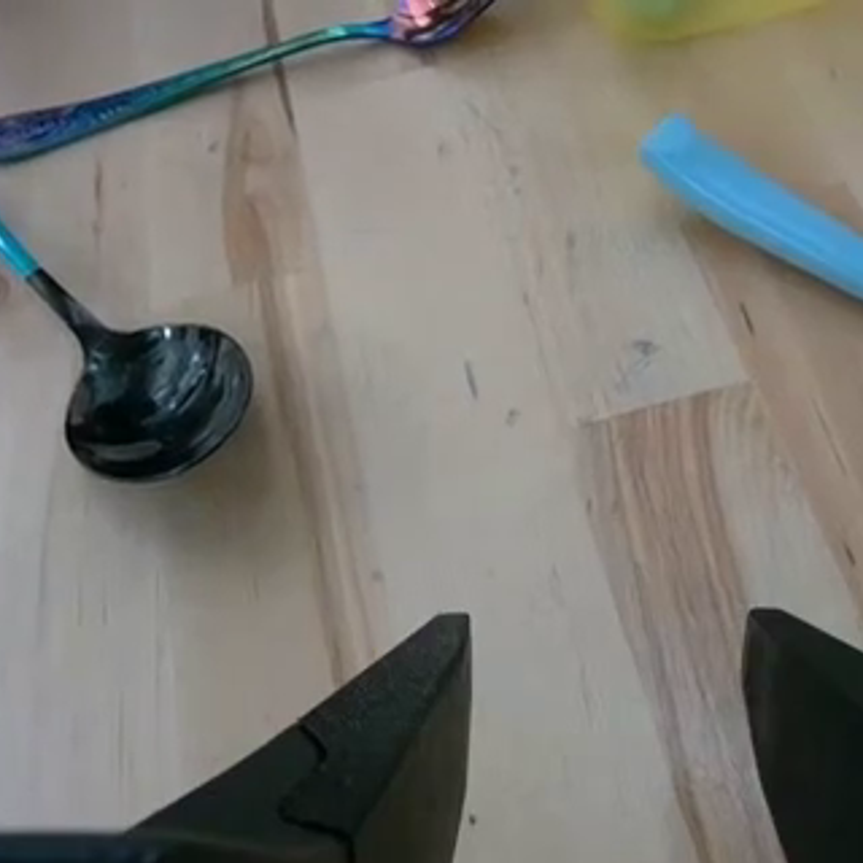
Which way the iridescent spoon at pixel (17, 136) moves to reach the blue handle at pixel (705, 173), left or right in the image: right.
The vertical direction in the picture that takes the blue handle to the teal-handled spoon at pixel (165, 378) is down.
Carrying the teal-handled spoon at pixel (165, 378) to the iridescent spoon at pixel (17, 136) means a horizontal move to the left in the frame.
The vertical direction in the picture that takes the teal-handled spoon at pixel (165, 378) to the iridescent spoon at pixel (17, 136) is up.
